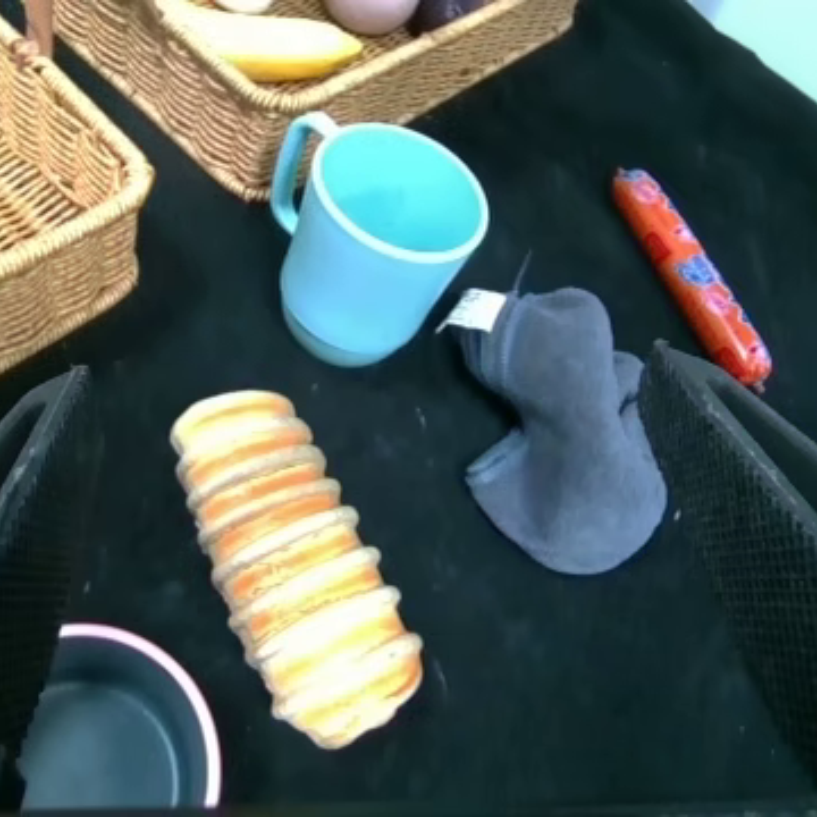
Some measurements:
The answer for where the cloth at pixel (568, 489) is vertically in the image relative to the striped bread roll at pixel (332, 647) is up.
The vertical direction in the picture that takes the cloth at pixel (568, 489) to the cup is up.
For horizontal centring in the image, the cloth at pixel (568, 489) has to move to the left.
